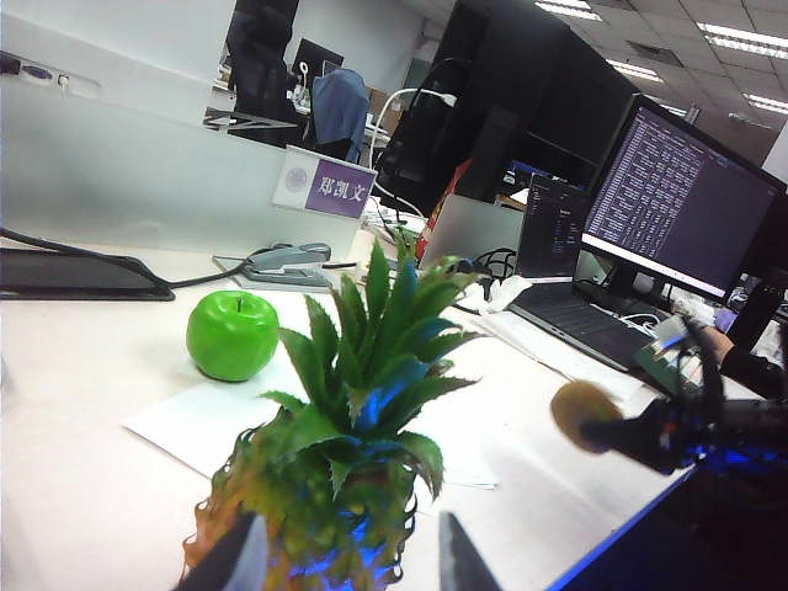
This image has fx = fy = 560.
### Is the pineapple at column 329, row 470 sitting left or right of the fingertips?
Left

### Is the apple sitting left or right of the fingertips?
Left

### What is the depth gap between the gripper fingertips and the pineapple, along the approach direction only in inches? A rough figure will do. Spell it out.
Four inches

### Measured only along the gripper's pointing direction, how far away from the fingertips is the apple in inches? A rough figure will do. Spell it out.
Thirteen inches

